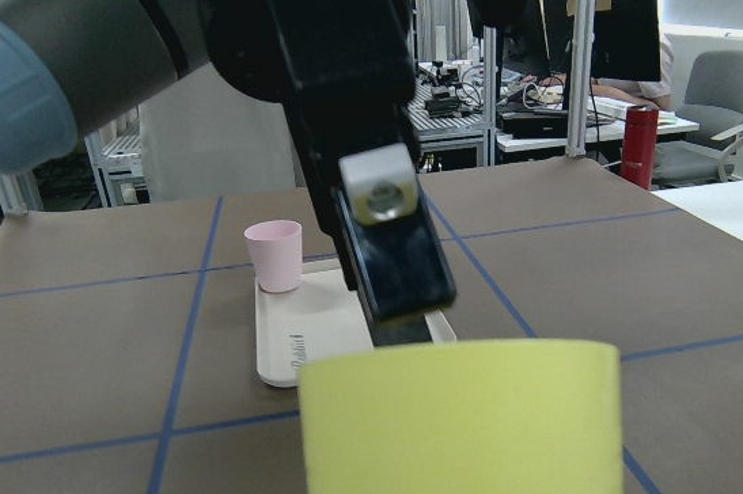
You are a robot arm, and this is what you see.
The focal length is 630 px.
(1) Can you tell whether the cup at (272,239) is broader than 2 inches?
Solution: yes
